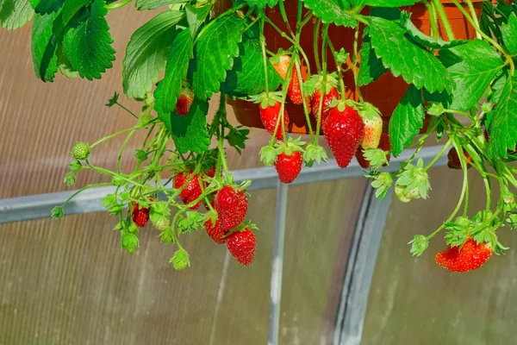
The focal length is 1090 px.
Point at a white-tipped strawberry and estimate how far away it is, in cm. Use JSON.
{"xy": [370, 125], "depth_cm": 73.5}
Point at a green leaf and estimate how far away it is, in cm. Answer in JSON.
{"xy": [148, 53], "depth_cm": 74.7}
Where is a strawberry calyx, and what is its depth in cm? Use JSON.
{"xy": [413, 183], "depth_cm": 73.8}
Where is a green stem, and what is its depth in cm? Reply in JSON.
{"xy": [264, 54], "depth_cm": 71.6}
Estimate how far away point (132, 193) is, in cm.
84.9
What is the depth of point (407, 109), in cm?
69.6
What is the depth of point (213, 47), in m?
0.690
